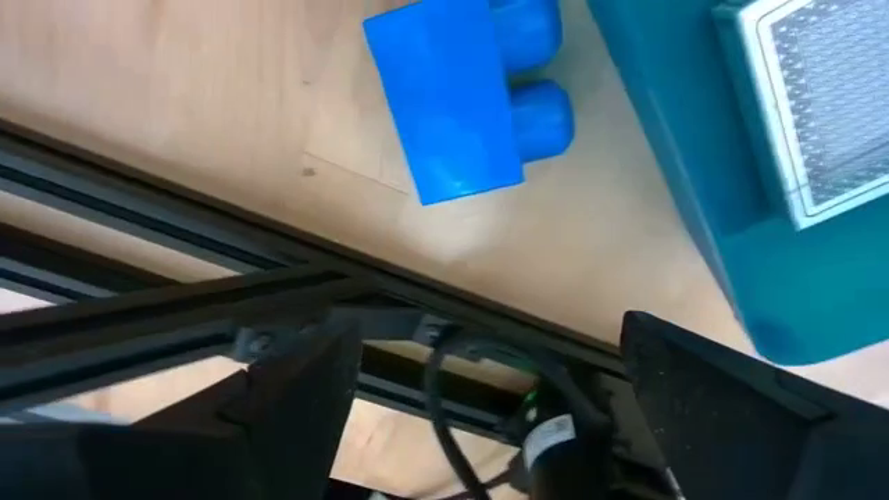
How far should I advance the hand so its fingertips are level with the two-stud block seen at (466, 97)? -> about 2.6 inches
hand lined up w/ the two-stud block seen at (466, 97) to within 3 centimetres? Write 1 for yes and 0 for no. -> 0
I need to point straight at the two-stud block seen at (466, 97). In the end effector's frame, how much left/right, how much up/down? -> left: 0.2 inches, up: 2.0 inches
